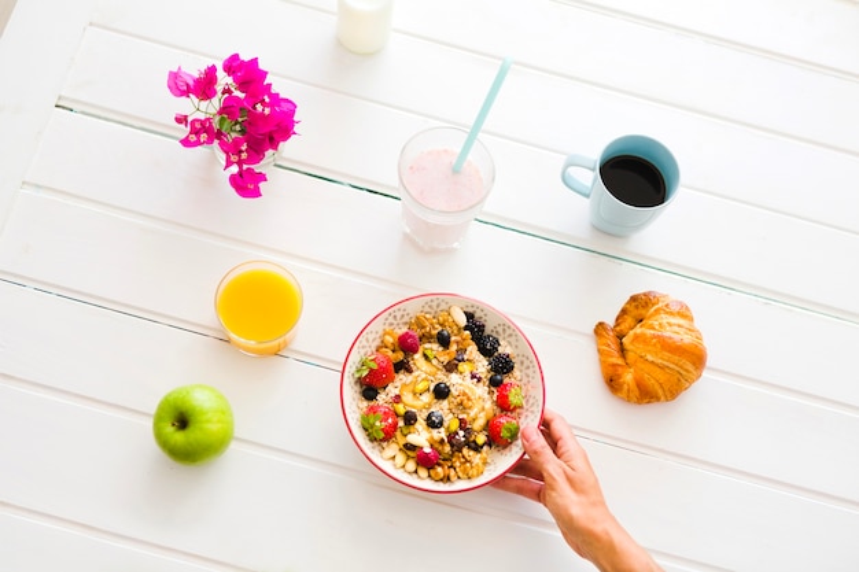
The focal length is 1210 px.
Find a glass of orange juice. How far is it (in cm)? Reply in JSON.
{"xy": [258, 306], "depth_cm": 110.2}
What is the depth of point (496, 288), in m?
1.136
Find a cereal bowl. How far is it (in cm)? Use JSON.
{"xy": [442, 392], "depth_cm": 107.1}
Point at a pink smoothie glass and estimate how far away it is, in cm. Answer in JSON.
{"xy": [442, 187], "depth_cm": 109.7}
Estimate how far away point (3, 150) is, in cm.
112.8
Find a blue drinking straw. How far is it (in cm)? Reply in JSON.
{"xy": [482, 114], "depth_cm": 104.0}
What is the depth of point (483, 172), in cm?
110.1
